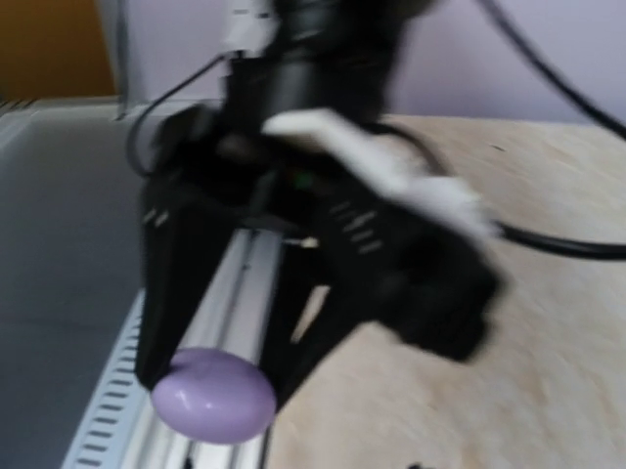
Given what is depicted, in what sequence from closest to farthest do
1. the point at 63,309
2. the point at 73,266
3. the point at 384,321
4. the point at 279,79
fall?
the point at 384,321 → the point at 279,79 → the point at 63,309 → the point at 73,266

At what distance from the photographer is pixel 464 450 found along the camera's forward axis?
0.977 ft

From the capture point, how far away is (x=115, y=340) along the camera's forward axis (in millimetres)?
377

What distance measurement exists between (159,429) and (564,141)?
59.4 centimetres

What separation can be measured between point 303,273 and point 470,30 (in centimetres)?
56.6

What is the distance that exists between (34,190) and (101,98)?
27.2 centimetres

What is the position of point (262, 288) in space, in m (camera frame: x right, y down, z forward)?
(-0.039, 0.046, 0.421)

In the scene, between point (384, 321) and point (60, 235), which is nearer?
point (384, 321)

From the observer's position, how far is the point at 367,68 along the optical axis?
0.18 meters

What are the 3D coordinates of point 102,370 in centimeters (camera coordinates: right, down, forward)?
(-15.5, 10.3, 35.4)

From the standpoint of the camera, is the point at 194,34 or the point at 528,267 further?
the point at 194,34

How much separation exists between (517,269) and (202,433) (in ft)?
1.14

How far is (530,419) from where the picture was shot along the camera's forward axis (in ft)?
1.02

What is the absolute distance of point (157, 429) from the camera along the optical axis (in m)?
0.31

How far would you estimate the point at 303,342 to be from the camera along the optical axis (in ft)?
0.65

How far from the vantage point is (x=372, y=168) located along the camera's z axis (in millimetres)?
119

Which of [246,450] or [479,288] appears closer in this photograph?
[479,288]

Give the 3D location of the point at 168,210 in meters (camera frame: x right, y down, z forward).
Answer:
(-0.045, -0.008, 0.157)

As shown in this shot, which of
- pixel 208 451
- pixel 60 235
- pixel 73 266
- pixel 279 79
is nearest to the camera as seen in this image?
pixel 279 79

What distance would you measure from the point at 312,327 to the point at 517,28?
614 mm

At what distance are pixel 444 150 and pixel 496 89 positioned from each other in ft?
0.59

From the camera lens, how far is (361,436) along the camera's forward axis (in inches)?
12.22

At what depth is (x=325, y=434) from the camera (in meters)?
0.31
